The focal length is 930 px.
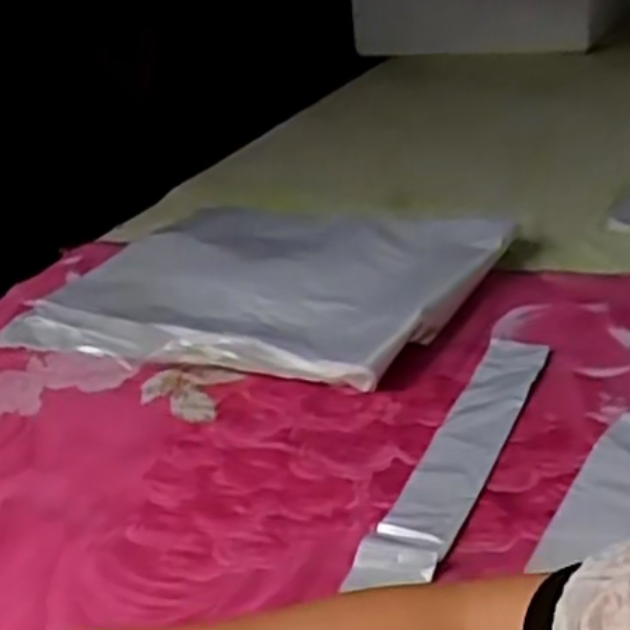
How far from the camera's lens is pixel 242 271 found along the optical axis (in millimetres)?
979

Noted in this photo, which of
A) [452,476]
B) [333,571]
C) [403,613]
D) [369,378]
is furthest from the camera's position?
[369,378]

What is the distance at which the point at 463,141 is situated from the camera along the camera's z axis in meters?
1.61

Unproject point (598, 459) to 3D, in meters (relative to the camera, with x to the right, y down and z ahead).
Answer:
(0.203, 0.105, 0.678)

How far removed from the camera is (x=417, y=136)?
158.4cm

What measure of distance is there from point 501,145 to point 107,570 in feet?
3.90

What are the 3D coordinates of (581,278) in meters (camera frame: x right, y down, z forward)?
(0.245, -0.032, 0.889)

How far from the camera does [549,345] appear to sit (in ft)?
2.69

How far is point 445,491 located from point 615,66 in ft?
3.74

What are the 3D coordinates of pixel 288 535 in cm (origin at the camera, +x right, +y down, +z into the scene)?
(-1.8, 15.5, 64.2)

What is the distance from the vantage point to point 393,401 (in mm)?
778

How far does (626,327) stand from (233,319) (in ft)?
1.17

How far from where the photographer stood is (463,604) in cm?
34.1

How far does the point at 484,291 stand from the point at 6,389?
46.3cm

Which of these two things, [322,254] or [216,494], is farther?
[322,254]

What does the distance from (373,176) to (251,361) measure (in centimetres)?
74.6

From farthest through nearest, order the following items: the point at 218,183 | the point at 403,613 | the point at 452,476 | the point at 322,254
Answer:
the point at 218,183 → the point at 322,254 → the point at 452,476 → the point at 403,613

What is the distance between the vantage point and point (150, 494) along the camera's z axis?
2.277ft

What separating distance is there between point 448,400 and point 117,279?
41.4 centimetres

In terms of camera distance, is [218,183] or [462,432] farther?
[218,183]

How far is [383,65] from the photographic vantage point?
1.73m

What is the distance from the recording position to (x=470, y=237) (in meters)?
0.96
